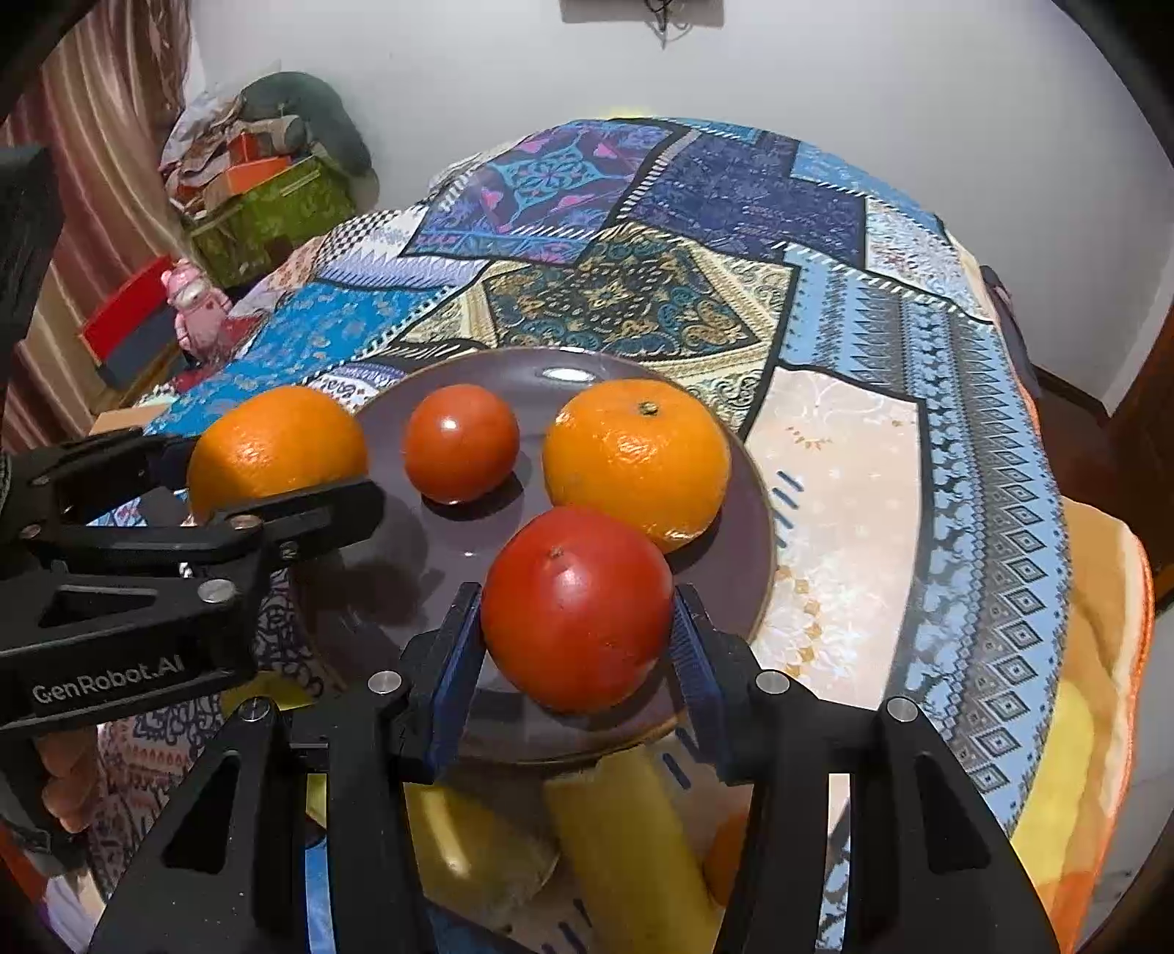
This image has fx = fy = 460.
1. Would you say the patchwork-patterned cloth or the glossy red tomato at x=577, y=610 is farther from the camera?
patchwork-patterned cloth
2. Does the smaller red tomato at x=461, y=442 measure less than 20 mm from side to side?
no
